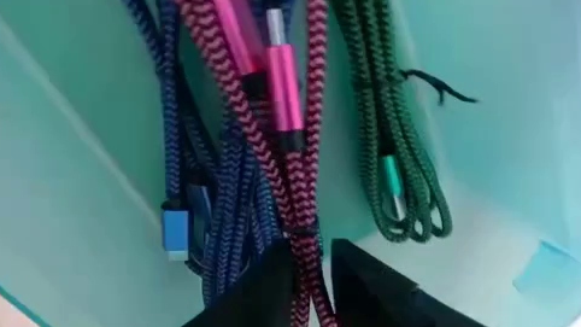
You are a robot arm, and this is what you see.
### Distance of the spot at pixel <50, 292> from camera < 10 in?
Yes

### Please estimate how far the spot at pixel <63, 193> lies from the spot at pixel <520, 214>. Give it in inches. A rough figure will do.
8 in

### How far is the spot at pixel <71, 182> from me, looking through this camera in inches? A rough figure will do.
5 in

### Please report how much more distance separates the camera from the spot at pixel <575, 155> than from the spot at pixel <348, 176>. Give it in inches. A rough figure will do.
1 in

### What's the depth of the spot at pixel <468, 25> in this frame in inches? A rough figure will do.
6 in

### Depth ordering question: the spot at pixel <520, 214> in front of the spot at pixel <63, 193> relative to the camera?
No

